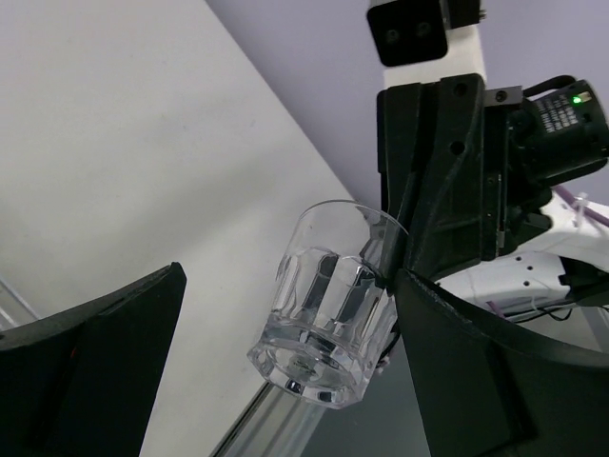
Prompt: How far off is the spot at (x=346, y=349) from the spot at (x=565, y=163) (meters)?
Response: The distance from the spot at (x=565, y=163) to the spot at (x=346, y=349) is 0.224 meters.

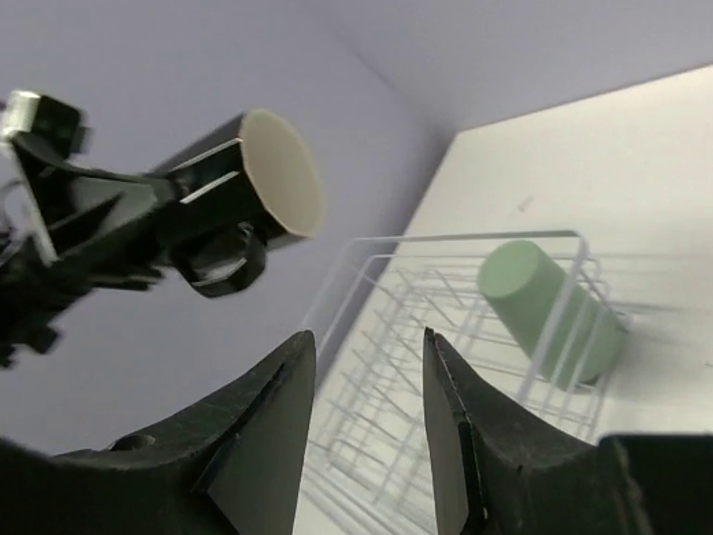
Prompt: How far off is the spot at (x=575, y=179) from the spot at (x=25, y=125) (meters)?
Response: The distance from the spot at (x=25, y=125) to the spot at (x=575, y=179) is 0.562 meters.

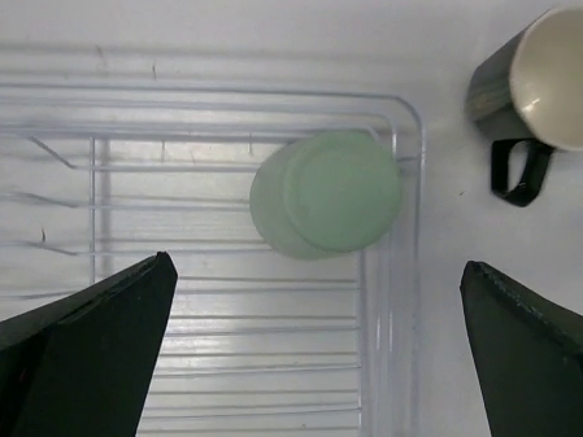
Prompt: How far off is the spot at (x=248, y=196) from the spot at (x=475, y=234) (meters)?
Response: The distance from the spot at (x=475, y=234) to the spot at (x=248, y=196) is 0.178 meters.

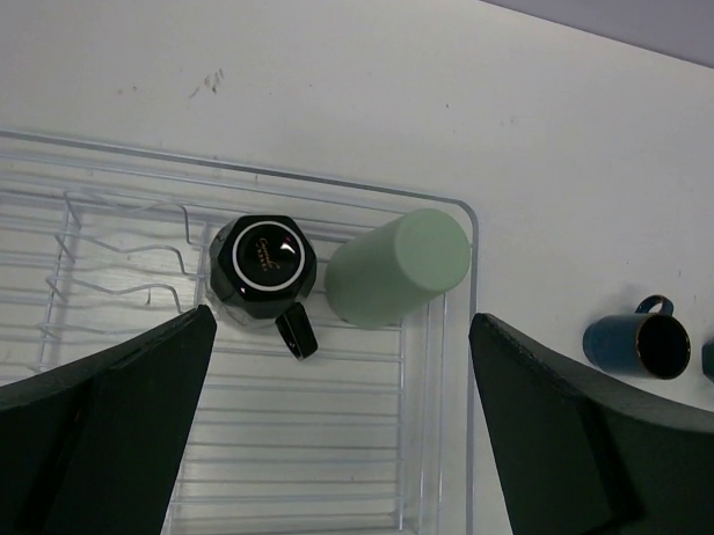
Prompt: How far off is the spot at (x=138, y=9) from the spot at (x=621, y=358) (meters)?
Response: The distance from the spot at (x=621, y=358) to the spot at (x=138, y=9) is 0.572 meters.

